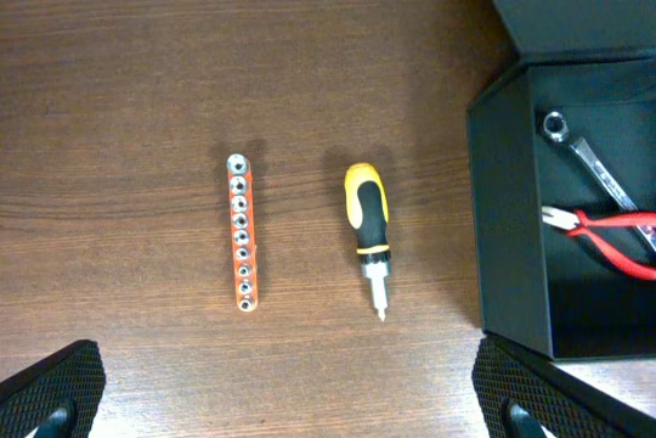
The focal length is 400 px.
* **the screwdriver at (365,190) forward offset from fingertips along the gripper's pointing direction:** 19.6 cm
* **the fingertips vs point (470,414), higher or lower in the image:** higher
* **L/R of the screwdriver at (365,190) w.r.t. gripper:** right
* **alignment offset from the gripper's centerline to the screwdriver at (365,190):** right 5.4 cm, down 3.4 cm
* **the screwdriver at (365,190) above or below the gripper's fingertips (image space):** above
